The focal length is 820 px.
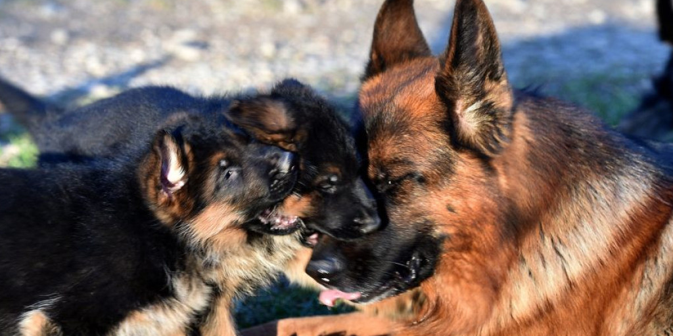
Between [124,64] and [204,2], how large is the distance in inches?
116

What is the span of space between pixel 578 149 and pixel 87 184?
7.61ft

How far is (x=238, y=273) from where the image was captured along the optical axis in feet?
13.4

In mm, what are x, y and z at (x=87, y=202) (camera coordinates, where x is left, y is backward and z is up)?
(1189, -3912, -165)

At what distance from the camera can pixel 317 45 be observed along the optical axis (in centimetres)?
1040

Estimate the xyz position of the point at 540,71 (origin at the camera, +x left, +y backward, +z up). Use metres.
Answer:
(-2.39, -9.58, 1.13)

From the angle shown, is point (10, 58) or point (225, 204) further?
point (10, 58)

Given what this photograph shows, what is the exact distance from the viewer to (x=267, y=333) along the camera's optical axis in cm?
443

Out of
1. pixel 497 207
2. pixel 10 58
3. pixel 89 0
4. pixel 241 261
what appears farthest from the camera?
pixel 89 0

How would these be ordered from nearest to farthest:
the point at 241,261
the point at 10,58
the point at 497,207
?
the point at 497,207 → the point at 241,261 → the point at 10,58

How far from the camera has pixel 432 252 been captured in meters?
3.62

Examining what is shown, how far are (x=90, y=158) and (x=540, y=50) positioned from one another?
711 cm

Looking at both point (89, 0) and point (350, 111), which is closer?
point (350, 111)

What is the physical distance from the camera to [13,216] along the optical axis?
3.77 metres

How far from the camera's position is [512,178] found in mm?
3443

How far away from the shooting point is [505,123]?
341 cm

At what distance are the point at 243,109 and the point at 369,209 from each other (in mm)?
728

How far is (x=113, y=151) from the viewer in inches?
184

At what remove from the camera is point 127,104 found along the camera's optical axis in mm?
5165

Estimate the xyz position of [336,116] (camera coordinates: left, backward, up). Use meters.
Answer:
(0.00, -3.88, 0.24)

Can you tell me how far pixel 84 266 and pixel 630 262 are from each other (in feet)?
7.95

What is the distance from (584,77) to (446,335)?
6312 mm
